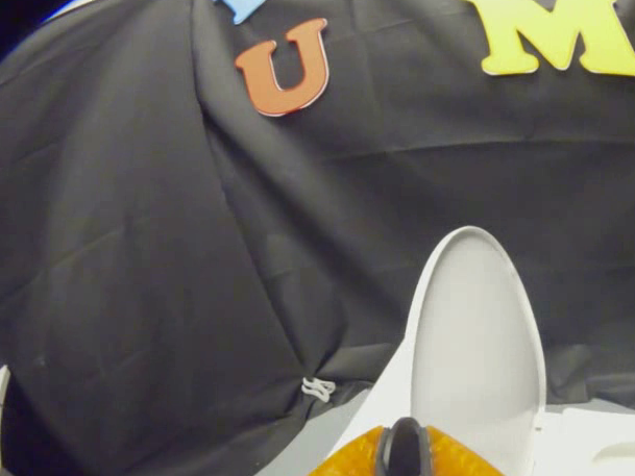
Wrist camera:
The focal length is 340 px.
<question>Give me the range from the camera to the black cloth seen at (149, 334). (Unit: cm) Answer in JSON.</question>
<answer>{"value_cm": 94.4}</answer>
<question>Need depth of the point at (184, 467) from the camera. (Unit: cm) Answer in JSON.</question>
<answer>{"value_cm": 89.4}</answer>
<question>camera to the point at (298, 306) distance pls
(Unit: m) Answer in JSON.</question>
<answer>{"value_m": 1.241}</answer>
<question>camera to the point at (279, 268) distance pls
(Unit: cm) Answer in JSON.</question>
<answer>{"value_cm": 120.7}</answer>
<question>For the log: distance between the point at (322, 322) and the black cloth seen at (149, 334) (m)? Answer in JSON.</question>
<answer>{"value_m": 0.653}</answer>
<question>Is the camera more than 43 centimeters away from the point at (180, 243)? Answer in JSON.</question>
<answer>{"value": true}</answer>
